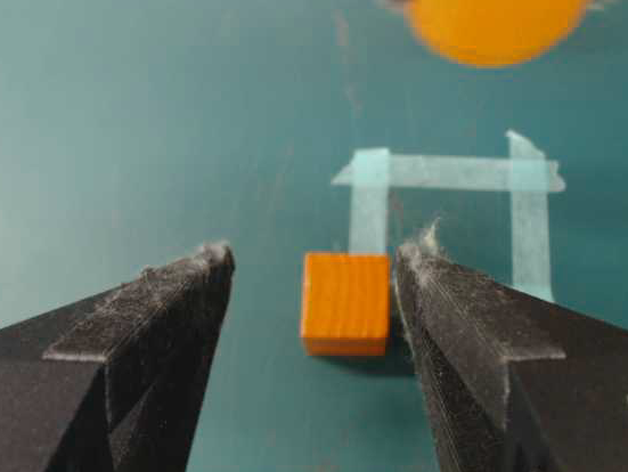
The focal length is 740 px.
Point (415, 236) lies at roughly 246mm from the camera.
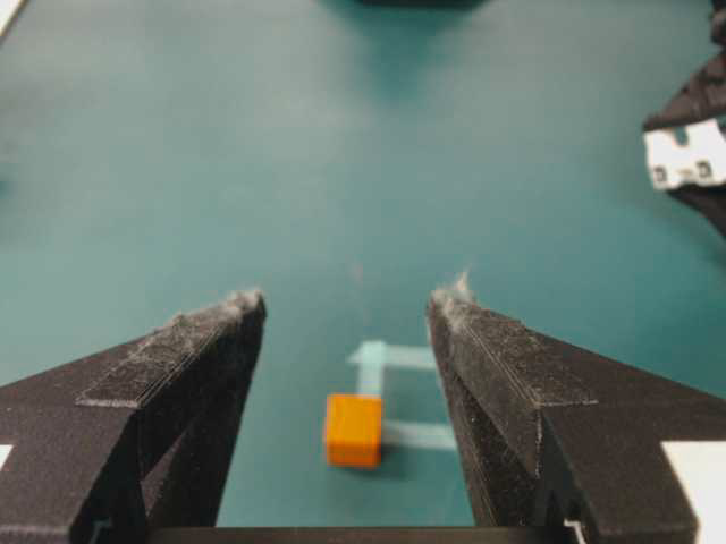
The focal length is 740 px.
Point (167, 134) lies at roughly 505mm from the camera.
